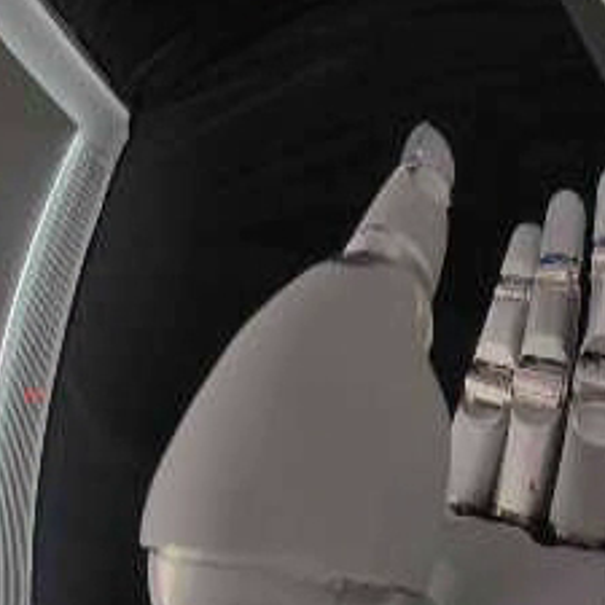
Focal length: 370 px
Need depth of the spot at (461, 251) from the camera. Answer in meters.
approximately 0.655 m
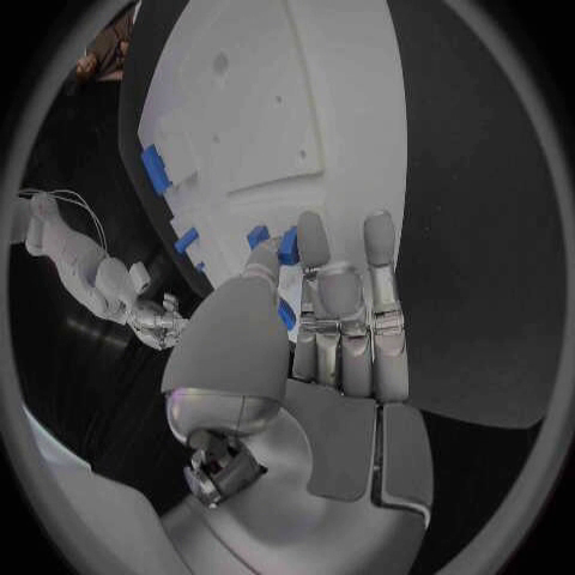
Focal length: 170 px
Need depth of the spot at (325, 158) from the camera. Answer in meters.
approximately 0.090 m
